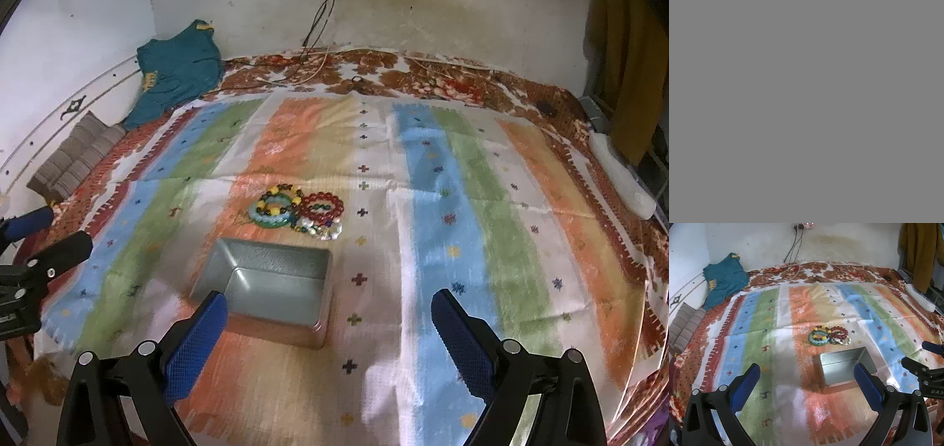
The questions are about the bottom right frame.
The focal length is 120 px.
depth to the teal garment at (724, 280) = 67.3 centimeters
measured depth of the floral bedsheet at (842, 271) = 86.2 centimeters
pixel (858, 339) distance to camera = 40.0 centimeters
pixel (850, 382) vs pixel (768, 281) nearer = Pixel (850, 382)
